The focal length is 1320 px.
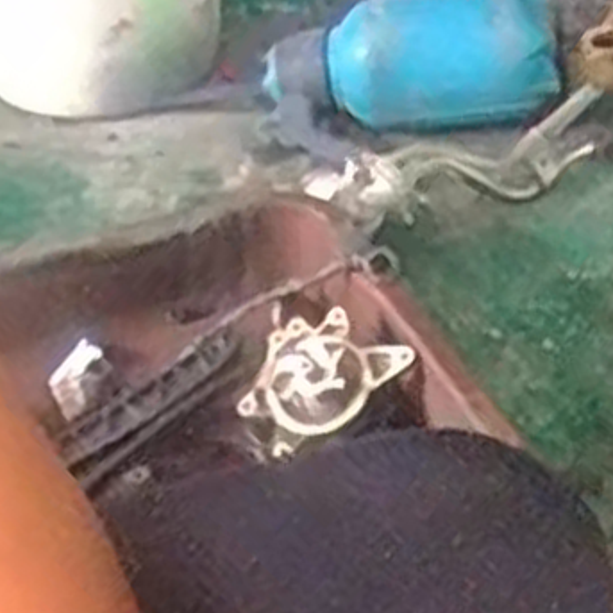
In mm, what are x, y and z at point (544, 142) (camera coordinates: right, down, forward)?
(223, -154, 1230)

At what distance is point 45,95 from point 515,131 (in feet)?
1.540

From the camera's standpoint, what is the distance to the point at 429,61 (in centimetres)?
127.2

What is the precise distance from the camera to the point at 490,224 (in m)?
1.188

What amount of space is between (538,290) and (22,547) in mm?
830

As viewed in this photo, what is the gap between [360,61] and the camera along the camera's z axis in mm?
1264

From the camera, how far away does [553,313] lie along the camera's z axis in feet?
3.624

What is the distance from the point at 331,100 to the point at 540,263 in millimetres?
264

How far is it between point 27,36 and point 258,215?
37.8 cm

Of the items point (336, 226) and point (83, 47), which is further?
point (83, 47)

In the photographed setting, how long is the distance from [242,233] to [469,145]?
0.913ft

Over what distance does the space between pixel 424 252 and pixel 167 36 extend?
1.201ft

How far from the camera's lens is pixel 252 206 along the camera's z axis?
3.595ft

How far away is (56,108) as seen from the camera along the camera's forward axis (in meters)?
1.338

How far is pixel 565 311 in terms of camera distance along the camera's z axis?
1.107m

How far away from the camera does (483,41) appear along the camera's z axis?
1.276 m

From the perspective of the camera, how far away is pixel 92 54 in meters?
1.281

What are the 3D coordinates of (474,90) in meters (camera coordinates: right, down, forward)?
(0.162, -0.209, 1.269)

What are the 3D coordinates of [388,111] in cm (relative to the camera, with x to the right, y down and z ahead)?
(7.9, -18.7, 126.6)

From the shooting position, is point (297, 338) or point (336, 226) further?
point (336, 226)

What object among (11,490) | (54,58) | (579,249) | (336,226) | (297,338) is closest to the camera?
(11,490)

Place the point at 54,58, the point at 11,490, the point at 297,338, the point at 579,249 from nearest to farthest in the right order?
the point at 11,490, the point at 297,338, the point at 579,249, the point at 54,58

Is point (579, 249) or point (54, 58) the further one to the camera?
point (54, 58)
